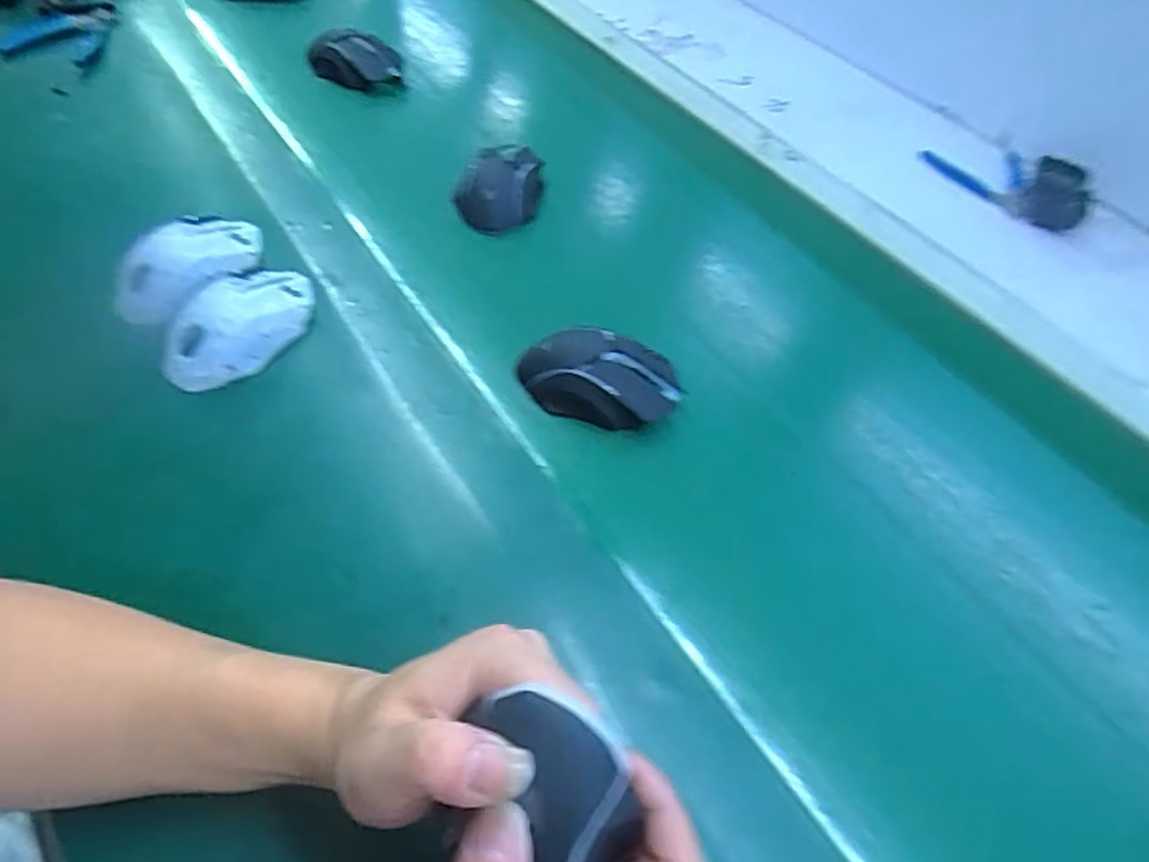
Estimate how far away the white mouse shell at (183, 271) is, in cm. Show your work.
Endpoints: (117, 313), (258, 226)
True span: about 12.6 cm
Span in the image = sqrt((258 - 117)^2 + (313 - 226)^2) = 166 px
Focal length: about 690 px
Depth = focal length * true span / span in the image = 690 * 12.6 / 166 = 52.4 cm
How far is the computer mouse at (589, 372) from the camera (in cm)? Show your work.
Endpoints: (520, 356), (681, 401)
True span: about 11.9 cm
Span in the image = sqrt((681 - 520)^2 + (401 - 356)^2) = 167 px
Depth = focal length * true span / span in the image = 690 * 11.9 / 167 = 49.2 cm
